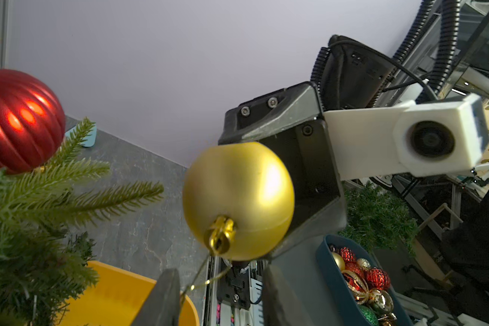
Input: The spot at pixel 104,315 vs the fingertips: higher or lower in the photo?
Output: Lower.
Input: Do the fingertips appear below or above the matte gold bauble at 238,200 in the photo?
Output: Below.
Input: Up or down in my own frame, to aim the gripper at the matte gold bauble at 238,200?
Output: Up.
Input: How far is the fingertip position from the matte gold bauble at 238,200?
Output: 30 mm.
